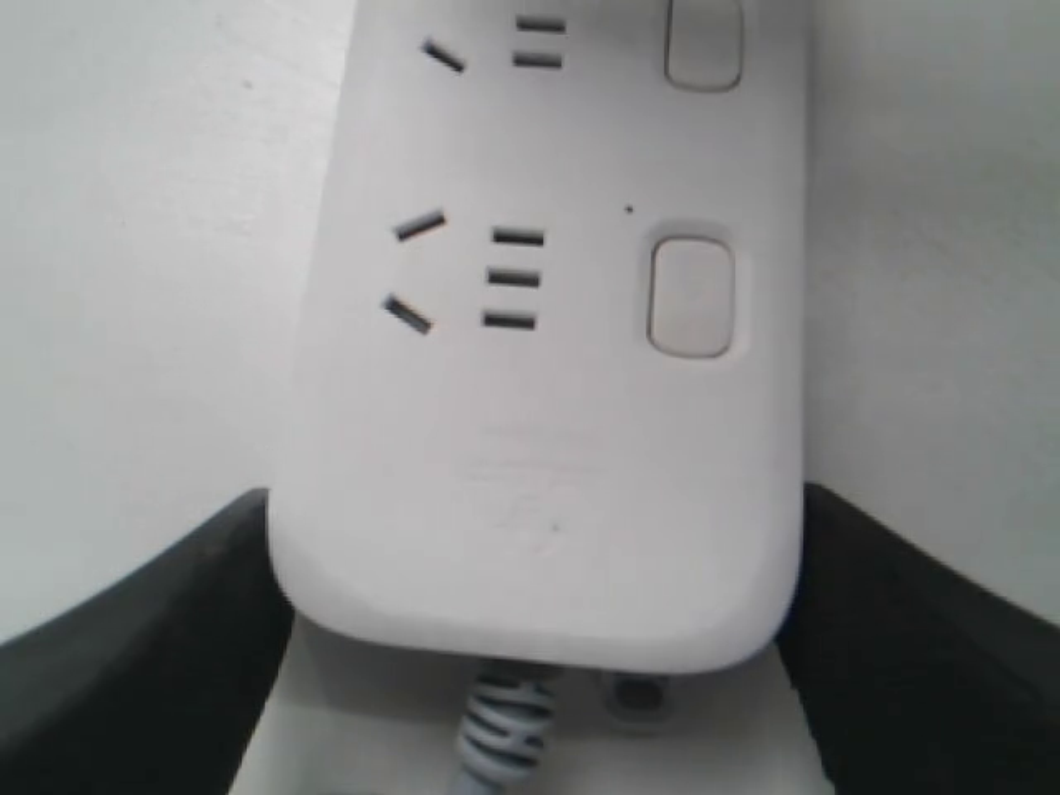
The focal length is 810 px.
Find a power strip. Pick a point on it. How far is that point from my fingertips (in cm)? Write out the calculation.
Where the fingertips would meet: at (538, 578), depth ≈ 12.0 cm
Power strip: at (530, 383), depth ≈ 11.0 cm
Ahead = object depth - fingertip depth = 11.0 - 12.0 = -1.0 cm
Right of the fingertips ≈ -0.1 cm
Down from the fingertips ≈ -2.9 cm
Distance = √(ahead² + right² + down²) = √((-1.0)² + (-0.1)² + (-2.9)²) = 3.1 cm
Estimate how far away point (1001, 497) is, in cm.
13.6
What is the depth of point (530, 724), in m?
0.105
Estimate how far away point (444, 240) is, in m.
0.119
